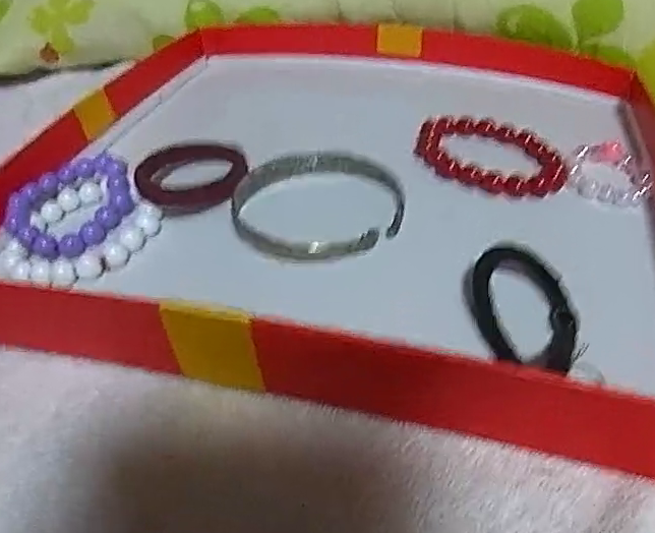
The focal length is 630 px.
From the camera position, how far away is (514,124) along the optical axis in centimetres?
30.3

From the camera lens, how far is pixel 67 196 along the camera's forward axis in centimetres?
24.9

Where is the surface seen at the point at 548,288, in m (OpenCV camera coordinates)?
(0.071, 0.004, 0.194)

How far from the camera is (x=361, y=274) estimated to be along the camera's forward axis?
0.206m

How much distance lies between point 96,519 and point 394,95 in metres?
0.262

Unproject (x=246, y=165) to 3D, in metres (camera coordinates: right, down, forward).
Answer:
(-0.032, -0.043, 0.258)

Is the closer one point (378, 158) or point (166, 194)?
point (166, 194)

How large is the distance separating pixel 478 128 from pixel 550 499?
0.190 metres

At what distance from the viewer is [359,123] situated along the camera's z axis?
30.0 cm

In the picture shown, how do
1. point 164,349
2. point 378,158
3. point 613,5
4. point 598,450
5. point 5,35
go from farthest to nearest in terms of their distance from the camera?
point 5,35 > point 613,5 > point 378,158 > point 164,349 > point 598,450

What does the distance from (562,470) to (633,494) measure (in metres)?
0.020

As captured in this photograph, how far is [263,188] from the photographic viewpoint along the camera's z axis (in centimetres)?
25.2

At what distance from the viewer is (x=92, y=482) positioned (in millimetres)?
147

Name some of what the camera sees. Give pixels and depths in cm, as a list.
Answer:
- red box (378, 375): 15.0 cm

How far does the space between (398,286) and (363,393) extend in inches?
2.11

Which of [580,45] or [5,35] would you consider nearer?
[580,45]

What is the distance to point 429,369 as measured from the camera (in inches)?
5.66

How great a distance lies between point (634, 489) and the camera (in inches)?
5.56
